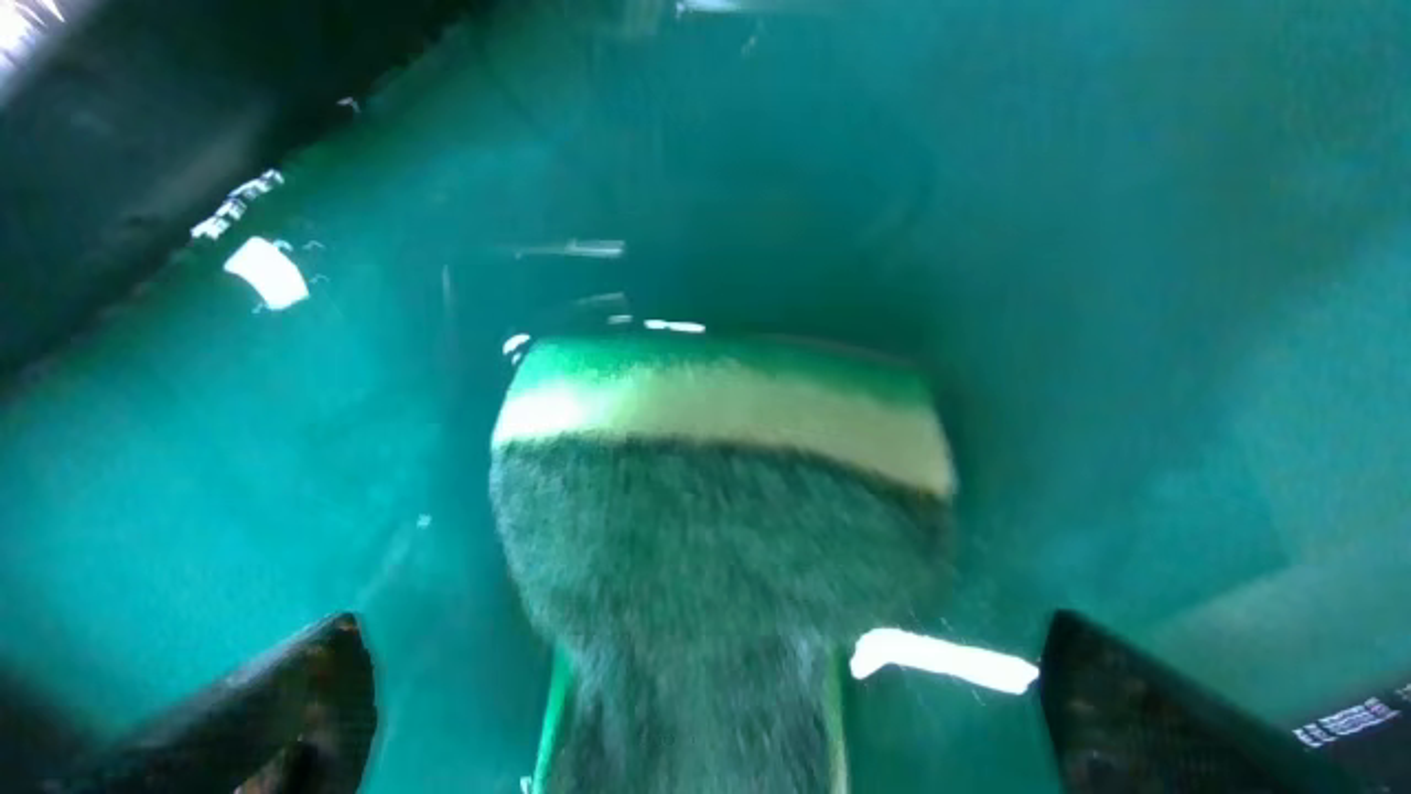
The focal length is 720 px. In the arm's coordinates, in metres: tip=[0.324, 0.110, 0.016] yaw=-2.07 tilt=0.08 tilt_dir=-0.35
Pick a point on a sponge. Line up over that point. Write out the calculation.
Sponge: at (722, 475)
Where the gripper would land: (698, 652)
Error right in the image ~ 0.003 m
Error up in the image ~ 0.029 m
Image right, in the arm's axes = (cos(yaw), sin(yaw)) = (cos(-2.07), sin(-2.07)) = (-0.479, -0.878)
Image up, in the arm's axes = (-sin(yaw), cos(yaw)) = (0.878, -0.479)
Move = error right * image right + error up * image up = 0.003 * (-0.479, -0.878) + 0.029 * (0.878, -0.479) = (0.024, -0.017) m
New position = tip + move = (0.324, 0.110) + (0.024, -0.017) = (0.348, 0.093) m
Distance to move = sqrt(0.024**2 + (-0.017)**2) = 0.029 m
Lined up before the move (within 0.02 m)? 0.029 >= 0.02, so no
